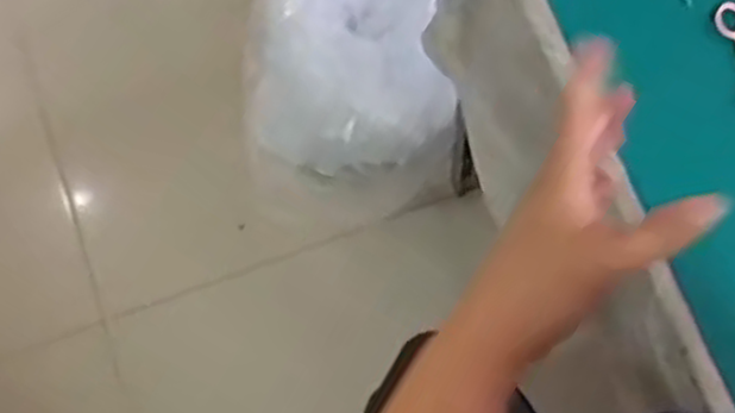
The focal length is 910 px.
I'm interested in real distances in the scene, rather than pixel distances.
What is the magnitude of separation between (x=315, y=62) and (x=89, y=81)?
0.771 m

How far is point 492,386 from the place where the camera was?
14.42 inches

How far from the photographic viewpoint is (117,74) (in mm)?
2000

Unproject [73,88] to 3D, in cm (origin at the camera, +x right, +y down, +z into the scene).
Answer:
(-62.9, -24.9, 202.7)

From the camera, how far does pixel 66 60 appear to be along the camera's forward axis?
201.5 centimetres

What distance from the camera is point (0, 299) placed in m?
1.694

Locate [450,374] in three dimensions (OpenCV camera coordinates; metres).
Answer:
(0.033, 0.068, 0.364)

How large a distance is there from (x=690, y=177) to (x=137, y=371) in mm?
1187

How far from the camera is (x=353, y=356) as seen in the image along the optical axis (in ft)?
5.707

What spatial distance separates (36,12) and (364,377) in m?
1.037

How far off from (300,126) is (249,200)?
0.826 feet

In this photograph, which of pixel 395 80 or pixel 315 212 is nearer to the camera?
pixel 395 80

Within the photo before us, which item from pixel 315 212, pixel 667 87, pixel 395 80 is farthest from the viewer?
pixel 315 212

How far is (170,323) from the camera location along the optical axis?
68.57 inches

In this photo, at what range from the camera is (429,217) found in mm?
1682

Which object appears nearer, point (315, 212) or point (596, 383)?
point (596, 383)

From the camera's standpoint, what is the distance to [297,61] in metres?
1.427

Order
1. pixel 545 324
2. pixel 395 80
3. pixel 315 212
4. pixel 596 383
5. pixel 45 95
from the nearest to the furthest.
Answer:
pixel 545 324 → pixel 596 383 → pixel 395 80 → pixel 315 212 → pixel 45 95

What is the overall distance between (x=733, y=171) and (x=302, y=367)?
3.467ft

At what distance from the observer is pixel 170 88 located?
197.5 cm

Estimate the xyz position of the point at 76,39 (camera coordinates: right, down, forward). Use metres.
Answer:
(-0.610, -0.347, 1.999)

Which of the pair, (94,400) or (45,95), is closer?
(94,400)

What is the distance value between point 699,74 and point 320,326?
1011 mm
